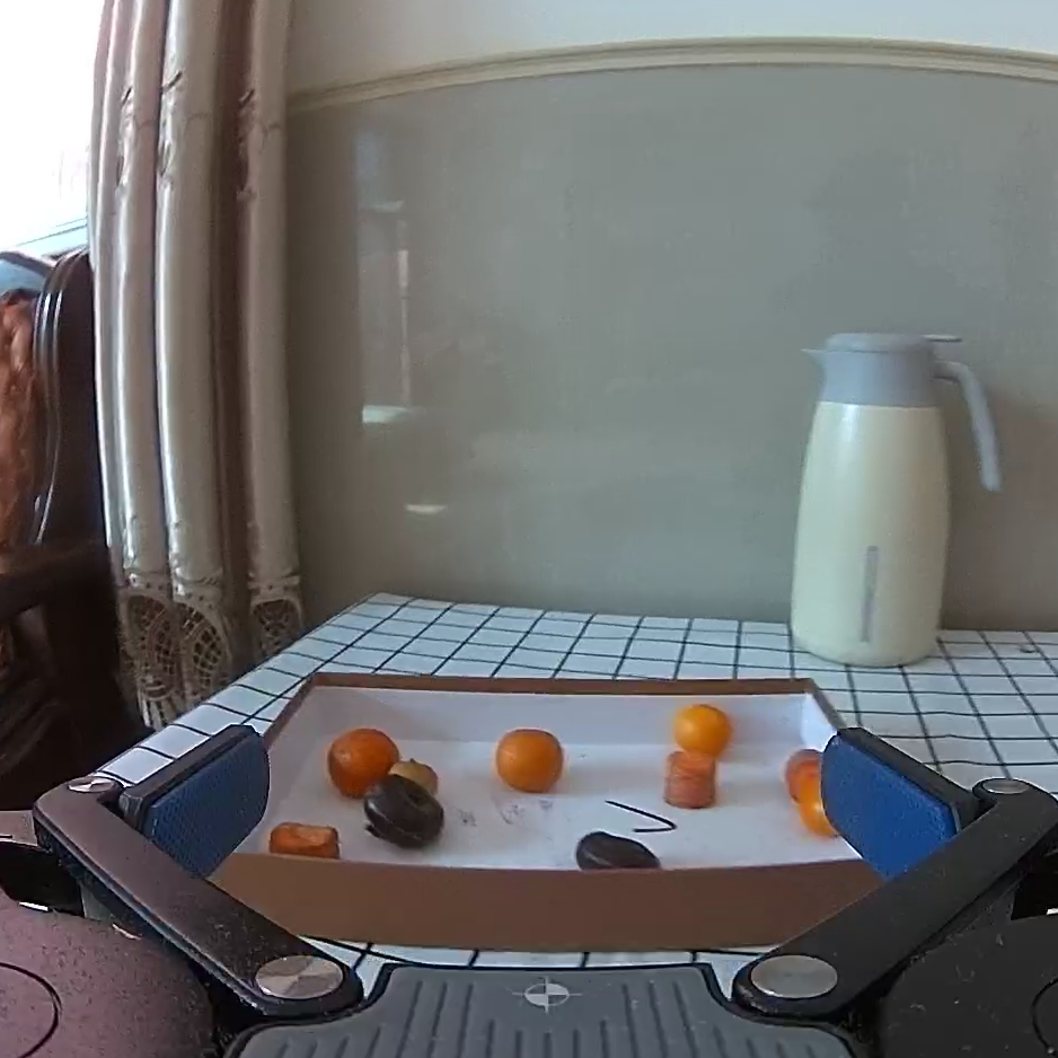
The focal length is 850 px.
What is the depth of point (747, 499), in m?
0.791
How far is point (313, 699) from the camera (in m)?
0.528
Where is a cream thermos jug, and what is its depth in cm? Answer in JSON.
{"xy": [871, 553], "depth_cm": 63.8}
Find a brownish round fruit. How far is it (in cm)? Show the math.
Position in the image: (526, 757)
Edge pixels: (494, 760), (563, 760)
Size in the image = 563 - 494 = 69 px
Actual size: about 3.9 cm
Distance = focal length * actual size / size in the image = 850 * 3.9 / 69 = 48.0 cm
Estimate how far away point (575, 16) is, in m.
0.752
